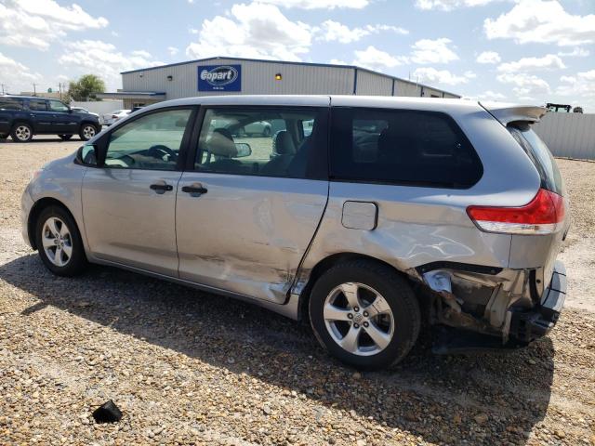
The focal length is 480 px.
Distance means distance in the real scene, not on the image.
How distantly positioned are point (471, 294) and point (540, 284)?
388 millimetres

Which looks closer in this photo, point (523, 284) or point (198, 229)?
point (523, 284)

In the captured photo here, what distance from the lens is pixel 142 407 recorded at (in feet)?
8.79

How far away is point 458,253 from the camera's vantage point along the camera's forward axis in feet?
8.76

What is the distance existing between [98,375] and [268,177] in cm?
167

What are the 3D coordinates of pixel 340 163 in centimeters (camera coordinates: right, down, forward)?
(28, -38, 309)

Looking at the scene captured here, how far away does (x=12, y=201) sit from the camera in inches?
315

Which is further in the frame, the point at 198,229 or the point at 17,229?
the point at 17,229

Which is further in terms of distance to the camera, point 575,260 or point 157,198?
point 575,260

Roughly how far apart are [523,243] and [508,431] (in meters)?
1.02

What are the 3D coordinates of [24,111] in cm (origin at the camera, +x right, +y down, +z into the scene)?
(-1097, -450, 1919)

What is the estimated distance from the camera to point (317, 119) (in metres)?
3.24

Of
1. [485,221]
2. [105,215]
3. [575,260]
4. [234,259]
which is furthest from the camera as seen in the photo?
[575,260]

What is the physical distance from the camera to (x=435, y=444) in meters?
2.48

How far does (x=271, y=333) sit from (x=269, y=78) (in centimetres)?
3304

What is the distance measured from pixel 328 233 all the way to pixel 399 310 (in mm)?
639

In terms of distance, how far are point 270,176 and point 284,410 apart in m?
1.52

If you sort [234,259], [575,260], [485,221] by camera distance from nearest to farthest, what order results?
1. [485,221]
2. [234,259]
3. [575,260]

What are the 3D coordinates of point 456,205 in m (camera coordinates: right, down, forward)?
(0.89, -0.10, 2.67)

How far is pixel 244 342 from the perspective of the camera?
347 centimetres

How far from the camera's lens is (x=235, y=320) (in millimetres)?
3832

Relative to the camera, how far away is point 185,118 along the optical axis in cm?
379

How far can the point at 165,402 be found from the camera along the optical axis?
273 centimetres
